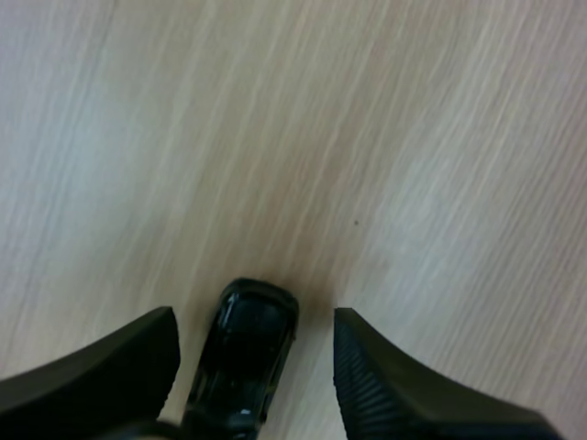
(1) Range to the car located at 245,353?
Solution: approximately 0.114 metres
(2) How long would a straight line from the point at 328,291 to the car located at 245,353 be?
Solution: approximately 0.038 metres
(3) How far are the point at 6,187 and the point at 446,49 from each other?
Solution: approximately 0.159 metres
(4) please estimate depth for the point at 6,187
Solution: approximately 0.122 metres
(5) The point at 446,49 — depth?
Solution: approximately 0.121 metres
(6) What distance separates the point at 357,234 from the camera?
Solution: approximately 0.130 metres
